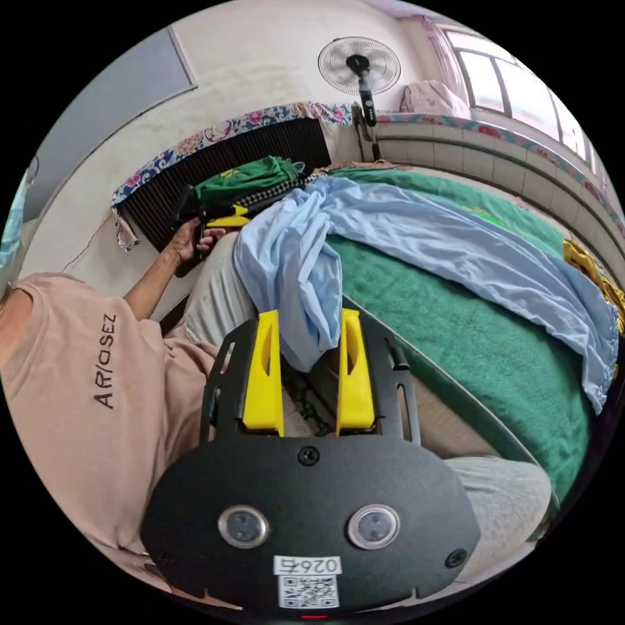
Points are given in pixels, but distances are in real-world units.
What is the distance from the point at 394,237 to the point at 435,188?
0.51 metres

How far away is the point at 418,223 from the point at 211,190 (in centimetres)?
79.6

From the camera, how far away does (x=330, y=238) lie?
20.77 inches

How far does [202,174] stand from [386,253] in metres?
1.25

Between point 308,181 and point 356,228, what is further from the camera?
point 308,181

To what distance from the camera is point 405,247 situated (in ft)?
1.37

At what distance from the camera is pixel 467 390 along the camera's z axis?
20.8cm

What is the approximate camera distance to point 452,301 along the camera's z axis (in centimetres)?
31.0

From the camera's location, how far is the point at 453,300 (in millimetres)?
310

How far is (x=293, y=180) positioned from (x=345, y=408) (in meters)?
0.99

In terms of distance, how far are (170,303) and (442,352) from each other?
171.1cm

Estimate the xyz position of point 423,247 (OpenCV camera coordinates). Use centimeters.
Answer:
(26.6, -17.4, 39.0)

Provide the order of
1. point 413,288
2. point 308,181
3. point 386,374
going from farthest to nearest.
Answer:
1. point 308,181
2. point 413,288
3. point 386,374

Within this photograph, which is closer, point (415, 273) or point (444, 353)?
point (444, 353)

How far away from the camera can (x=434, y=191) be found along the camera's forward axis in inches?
23.44

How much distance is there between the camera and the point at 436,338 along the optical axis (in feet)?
0.92

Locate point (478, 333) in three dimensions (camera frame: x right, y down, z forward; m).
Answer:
(0.291, 0.025, 0.251)

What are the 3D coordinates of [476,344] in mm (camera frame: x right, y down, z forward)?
(277, 43, 242)

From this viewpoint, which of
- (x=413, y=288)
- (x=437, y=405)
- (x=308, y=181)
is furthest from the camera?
(x=308, y=181)

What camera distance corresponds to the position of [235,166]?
927 millimetres

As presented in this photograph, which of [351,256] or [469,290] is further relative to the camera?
[351,256]

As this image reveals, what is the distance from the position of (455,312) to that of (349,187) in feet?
2.23

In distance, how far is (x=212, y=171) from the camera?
866 millimetres
